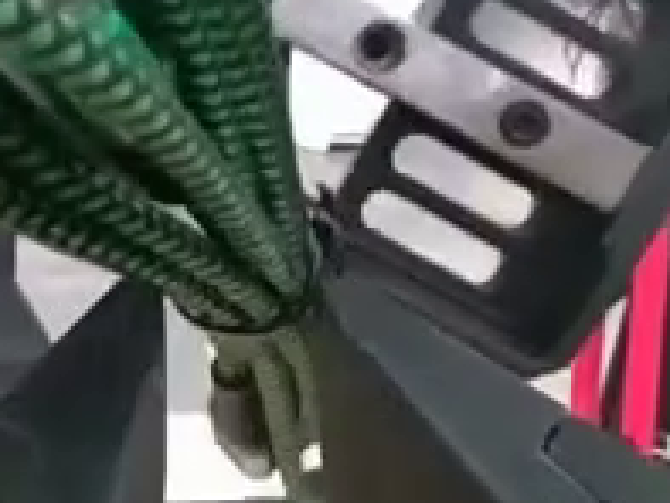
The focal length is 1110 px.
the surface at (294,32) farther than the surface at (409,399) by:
2 inches
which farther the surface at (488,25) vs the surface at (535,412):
the surface at (488,25)
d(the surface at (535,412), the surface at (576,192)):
3 inches
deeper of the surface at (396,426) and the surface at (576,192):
the surface at (576,192)
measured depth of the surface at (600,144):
6 inches
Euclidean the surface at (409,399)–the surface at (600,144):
3 inches
